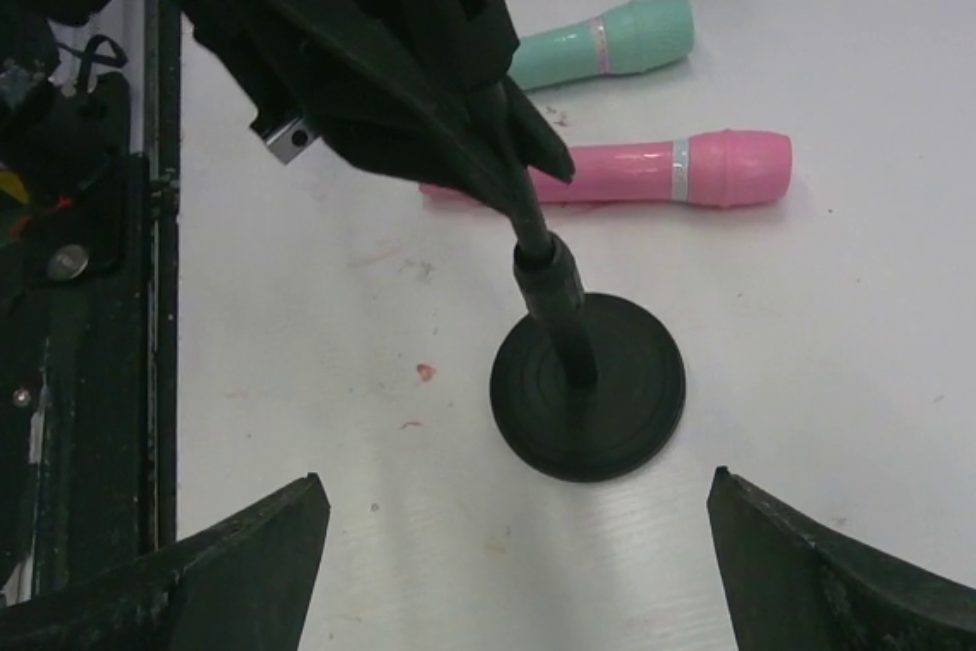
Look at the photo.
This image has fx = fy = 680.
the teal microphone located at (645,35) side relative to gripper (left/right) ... right
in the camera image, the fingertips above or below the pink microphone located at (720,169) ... below
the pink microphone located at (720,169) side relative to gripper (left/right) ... right
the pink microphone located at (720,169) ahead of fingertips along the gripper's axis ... 282 mm
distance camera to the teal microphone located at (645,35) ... 456 mm
